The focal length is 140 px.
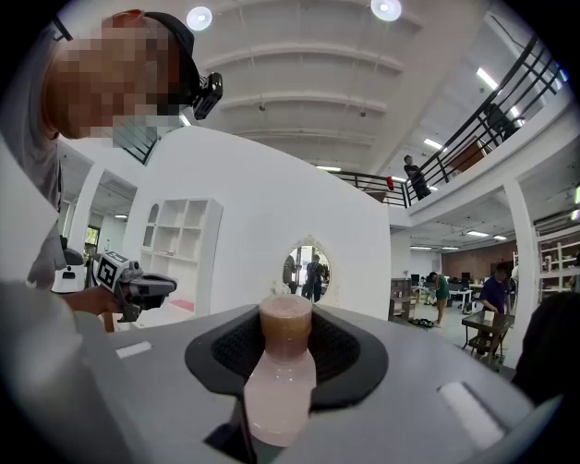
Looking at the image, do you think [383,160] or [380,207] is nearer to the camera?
[380,207]

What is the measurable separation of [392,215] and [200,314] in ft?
13.475

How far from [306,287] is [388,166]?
237.87 inches

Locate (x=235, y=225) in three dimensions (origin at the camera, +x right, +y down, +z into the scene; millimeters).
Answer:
(-602, -67, 1468)

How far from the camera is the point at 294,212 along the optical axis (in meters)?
1.445

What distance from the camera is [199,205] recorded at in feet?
4.300

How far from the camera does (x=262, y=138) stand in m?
5.061

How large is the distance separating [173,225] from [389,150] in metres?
5.994

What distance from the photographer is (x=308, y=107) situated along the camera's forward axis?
381.0cm

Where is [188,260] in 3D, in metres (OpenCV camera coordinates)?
(-0.969, 0.266, 1.151)

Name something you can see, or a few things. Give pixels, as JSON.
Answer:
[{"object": "bottle", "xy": [281, 374]}]

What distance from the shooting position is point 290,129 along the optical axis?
473.3cm

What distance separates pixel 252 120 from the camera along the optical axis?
4.338 meters

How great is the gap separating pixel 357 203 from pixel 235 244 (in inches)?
55.61

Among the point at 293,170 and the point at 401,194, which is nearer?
the point at 293,170

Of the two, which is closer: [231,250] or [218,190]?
[231,250]

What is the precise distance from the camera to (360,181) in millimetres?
3454

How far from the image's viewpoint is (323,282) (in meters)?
1.282
